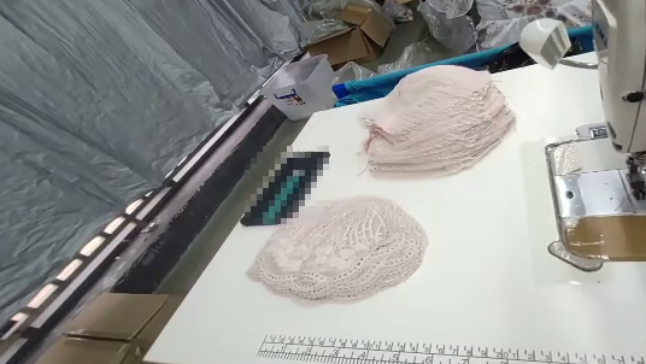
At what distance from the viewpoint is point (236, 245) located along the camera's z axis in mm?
479

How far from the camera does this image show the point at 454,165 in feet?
1.294

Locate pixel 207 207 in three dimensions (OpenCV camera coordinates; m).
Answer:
(-0.611, 0.190, 2.242)

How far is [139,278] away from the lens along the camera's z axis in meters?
1.796

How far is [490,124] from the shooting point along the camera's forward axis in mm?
391

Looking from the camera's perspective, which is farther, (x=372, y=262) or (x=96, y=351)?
(x=96, y=351)

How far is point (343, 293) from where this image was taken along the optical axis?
1.063ft

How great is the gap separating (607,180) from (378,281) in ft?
0.766

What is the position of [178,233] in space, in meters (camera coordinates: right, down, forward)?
(-0.696, 0.347, 2.058)

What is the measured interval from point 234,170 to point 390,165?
2046mm

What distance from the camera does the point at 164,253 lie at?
1932 millimetres

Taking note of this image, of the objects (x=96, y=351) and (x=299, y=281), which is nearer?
(x=299, y=281)

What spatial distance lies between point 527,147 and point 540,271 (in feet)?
0.620

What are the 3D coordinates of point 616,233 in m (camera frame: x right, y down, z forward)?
(0.226, 0.052, 0.252)

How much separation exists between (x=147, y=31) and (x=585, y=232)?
2.372m

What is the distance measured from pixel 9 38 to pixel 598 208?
205.1 centimetres

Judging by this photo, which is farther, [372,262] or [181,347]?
[181,347]

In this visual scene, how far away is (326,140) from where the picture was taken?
0.560m

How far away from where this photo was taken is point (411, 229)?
34.1 centimetres

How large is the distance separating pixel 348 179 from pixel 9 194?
163.7cm

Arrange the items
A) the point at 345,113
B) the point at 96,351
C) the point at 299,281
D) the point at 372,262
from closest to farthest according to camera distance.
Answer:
the point at 372,262 → the point at 299,281 → the point at 345,113 → the point at 96,351

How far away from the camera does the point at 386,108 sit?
1.606 ft

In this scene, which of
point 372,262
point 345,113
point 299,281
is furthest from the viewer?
point 345,113
